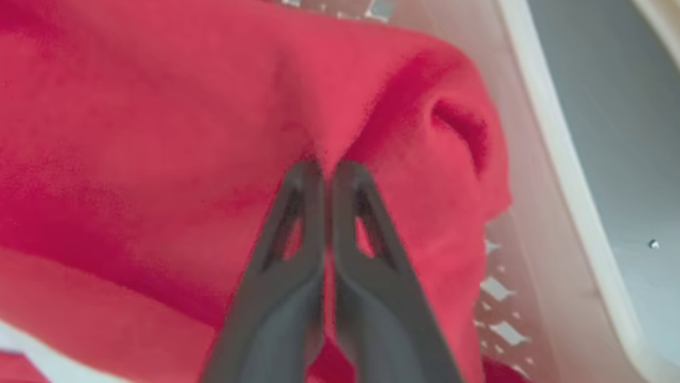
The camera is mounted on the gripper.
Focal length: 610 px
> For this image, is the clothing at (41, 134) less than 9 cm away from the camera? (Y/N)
N
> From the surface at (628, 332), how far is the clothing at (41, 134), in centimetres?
13.2 cm
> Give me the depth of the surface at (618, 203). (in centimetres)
40.4 cm
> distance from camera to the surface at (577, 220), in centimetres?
11.6 cm
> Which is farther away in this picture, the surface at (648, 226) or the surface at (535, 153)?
the surface at (648, 226)
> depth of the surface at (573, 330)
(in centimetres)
13.0 cm
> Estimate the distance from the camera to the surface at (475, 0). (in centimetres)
10.9 cm
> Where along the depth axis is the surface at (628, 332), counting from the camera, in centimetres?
11.7 cm
